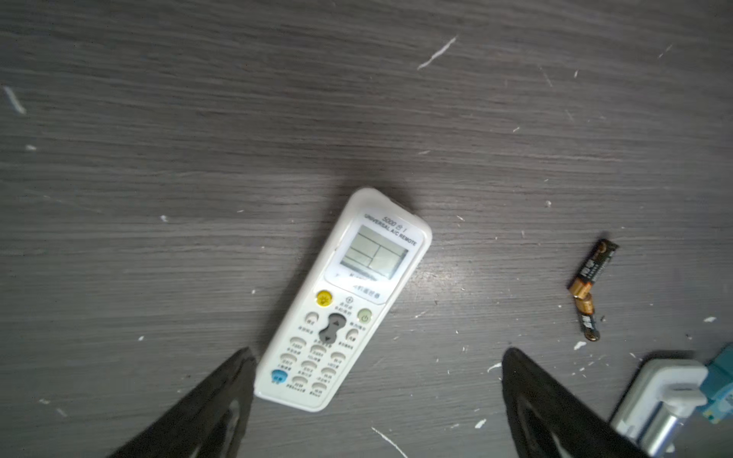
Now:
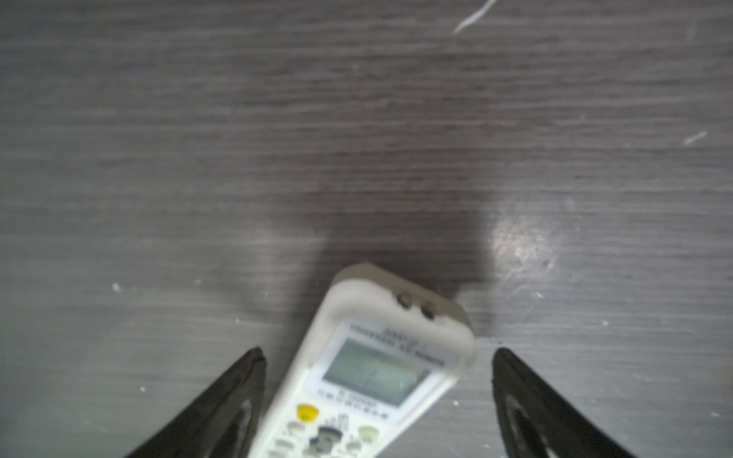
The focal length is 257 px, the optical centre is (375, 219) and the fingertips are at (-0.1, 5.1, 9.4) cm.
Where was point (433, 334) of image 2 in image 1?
[412, 220]
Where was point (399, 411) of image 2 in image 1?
[388, 288]
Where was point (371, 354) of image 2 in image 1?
[372, 241]
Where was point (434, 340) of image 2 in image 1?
[411, 224]
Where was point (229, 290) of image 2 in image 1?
[263, 217]
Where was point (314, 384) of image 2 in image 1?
[334, 269]
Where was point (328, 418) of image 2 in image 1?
[338, 304]
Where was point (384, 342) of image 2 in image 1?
[383, 227]
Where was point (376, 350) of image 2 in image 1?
[378, 235]
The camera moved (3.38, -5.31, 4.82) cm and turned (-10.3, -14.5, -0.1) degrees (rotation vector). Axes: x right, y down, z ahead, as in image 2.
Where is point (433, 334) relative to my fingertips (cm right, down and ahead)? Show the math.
In image 1: (412, 220)
Lens distortion: small
With the camera's turn undone = (412, 220) rotated by (10.3, 14.5, 0.1) degrees = (484, 172)
Shift in y = 172 - 334 = -162 px
Pixels from centre = 172 - 219 = -47 px
Depth = (focal length × move down - pixels from centre × move ahead) / shift = (257 × (-5.31) - (-47) × 4.82) / (-162) = (-1364.67 - (-226.54)) / (-162) = -1138.13 / (-162) = 7.0 cm
Right of the camera = (x - centre x) × depth / focal length = (433 - 375) × 7.0 / 257 = 1.6 cm
Down from the camera = (y - centre y) × depth / focal length = (334 - 219) × 7.0 / 257 = 3.1 cm
Offset = (right, down, depth) - fingertips = (1.6, 3.1, 7.0) - (-0.1, 5.1, 9.4) = (1.7, -2.0, -2.4) cm
Would the fingertips close on that exact spot? no
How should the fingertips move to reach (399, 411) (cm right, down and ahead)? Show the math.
In image 1: (388, 288)
Lens distortion: small
With the camera's turn undone = (388, 288) rotated by (10.3, 14.5, 0.1) degrees = (454, 242)
Shift in y = 242 - 411 = -169 px
Pixels from centre = 242 - 219 = 23 px
Depth = (focal length × move down - pixels from centre × move ahead) / shift = (257 × (-5.31) - 23 × 4.82) / (-169) = (-1364.67 - 110.86) / (-169) = -1475.53 / (-169) = 8.7 cm
Right of the camera ≈ 0.8 cm
Down from the camera ≈ 6.1 cm
Offset = (right, down, depth) - fingertips = (0.8, 6.1, 8.7) - (-0.1, 5.1, 9.4) = (0.9, 1.0, -0.7) cm
Would the fingertips close on that exact spot? yes
